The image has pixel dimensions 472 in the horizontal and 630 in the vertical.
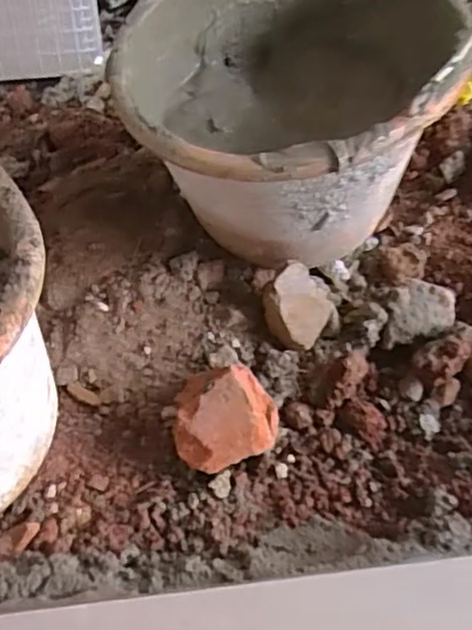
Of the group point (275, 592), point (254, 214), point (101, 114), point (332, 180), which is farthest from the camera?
point (101, 114)

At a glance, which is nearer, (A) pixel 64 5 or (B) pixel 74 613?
(B) pixel 74 613

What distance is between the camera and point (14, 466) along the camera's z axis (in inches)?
18.28

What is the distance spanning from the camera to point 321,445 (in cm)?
53.1

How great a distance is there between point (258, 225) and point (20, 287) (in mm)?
220

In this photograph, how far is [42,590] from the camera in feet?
1.44

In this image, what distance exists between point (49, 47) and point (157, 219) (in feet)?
1.12

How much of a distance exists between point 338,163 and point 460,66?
11.8 cm

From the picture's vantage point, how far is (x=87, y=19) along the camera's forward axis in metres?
0.82

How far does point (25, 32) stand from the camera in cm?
82.0

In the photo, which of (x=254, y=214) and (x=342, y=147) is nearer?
(x=342, y=147)

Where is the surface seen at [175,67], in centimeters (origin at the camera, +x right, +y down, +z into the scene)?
(-5.2, -21.6, 56.2)

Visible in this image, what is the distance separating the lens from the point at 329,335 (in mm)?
582

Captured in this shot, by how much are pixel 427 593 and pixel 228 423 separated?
183mm

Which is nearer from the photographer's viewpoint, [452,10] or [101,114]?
[452,10]

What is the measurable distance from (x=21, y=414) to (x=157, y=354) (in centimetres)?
16.0

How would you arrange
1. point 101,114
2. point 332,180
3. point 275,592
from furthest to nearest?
point 101,114, point 332,180, point 275,592

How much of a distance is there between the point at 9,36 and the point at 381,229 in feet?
1.74

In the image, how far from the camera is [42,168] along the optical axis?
0.74 metres

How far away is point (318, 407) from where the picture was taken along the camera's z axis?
1.820 feet

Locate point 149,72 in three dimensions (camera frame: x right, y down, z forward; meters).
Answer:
(-0.072, -0.203, 0.542)

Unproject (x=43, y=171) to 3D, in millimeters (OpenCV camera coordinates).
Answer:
(-214, -162, 735)

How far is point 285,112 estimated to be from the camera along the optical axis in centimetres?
56.5
